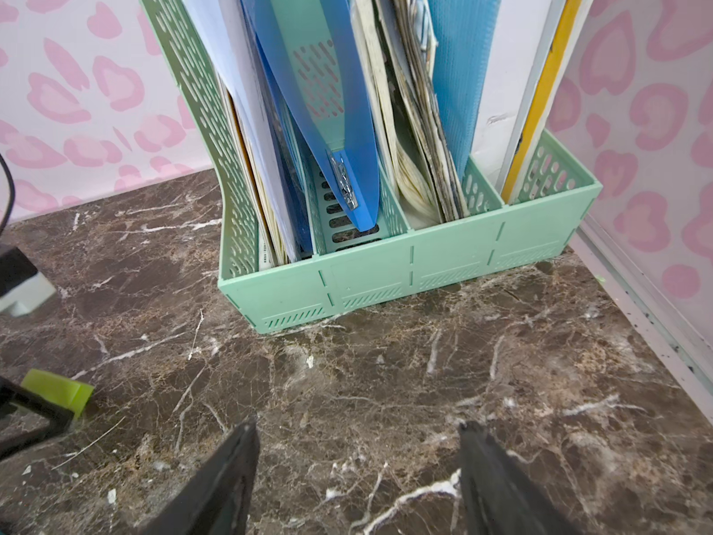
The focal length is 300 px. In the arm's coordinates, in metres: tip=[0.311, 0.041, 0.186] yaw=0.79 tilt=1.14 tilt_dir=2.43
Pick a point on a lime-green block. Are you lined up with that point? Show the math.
Lime-green block: pixel (63, 391)
Going straight down, the gripper lands at: (391, 488)
Error right in the image ≈ -0.290 m
Error up in the image ≈ 0.066 m
Image right, in the arm's axes = (cos(yaw), sin(yaw)) = (cos(0.79), sin(0.79)) = (0.704, 0.710)
Image up, in the arm's axes = (-sin(yaw), cos(yaw)) = (-0.710, 0.704)
Move = error right * image right + error up * image up = -0.290 * (0.704, 0.710) + 0.066 * (-0.710, 0.704) = (-0.251, -0.159) m
New position = tip + move = (0.311, 0.041) + (-0.251, -0.159) = (0.060, -0.118) m
Distance to move = sqrt((-0.251)^2 + (-0.159)^2) = 0.297 m
Lined up (within 0.02 m)? 0.297 >= 0.02, so no
